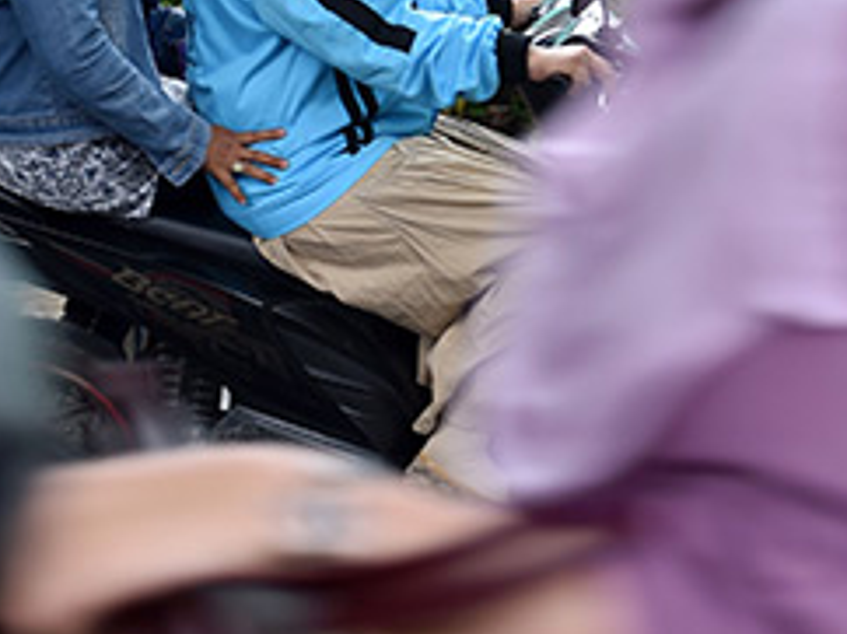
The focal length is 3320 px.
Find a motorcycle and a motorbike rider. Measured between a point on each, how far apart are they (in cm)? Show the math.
Motorcycle: at (229, 299), depth ~ 471.6 cm
Motorbike rider: at (351, 43), depth ~ 473.9 cm
Offset across the image ~ 40.3 cm
Depth offset = 473.9 - 471.6 = 2.3 cm
Distance = sqrt(offset across the image**2 + depth offset**2) = sqrt(40.3**2 + 2.3**2) = 40.4 cm
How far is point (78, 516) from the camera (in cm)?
268.0
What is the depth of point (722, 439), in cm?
254.4
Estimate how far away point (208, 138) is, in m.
4.838
